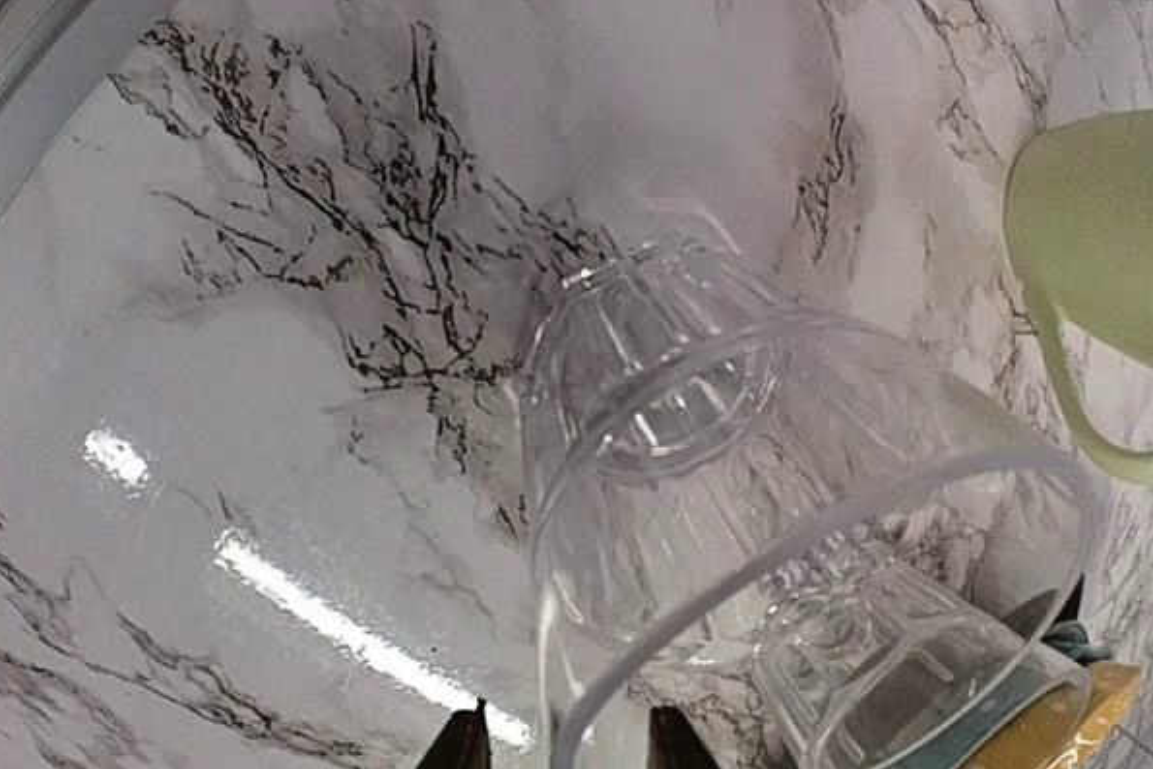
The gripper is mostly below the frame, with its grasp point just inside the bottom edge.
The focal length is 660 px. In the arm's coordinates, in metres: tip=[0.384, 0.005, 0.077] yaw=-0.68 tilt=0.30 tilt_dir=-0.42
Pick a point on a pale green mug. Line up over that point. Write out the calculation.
Pale green mug: pixel (1086, 217)
Spot straight below the gripper: (483, 521)
Error right in the picture: about 0.163 m
Error up in the picture: about 0.078 m
Picture right, in the arm's axes = (cos(yaw), sin(yaw)) = (cos(-0.68), sin(-0.68)) = (0.778, -0.629)
Picture up, in the arm's axes = (-sin(yaw), cos(yaw)) = (0.629, 0.778)
Move = error right * picture right + error up * picture up = 0.163 * (0.778, -0.629) + 0.078 * (0.629, 0.778) = (0.176, -0.042) m
New position = tip + move = (0.384, 0.005) + (0.176, -0.042) = (0.560, -0.037) m
Distance to move = sqrt(0.176^2 + (-0.042)^2) = 0.181 m
Lined up before moving (within 0.02 m)? 0.181 >= 0.02, so no
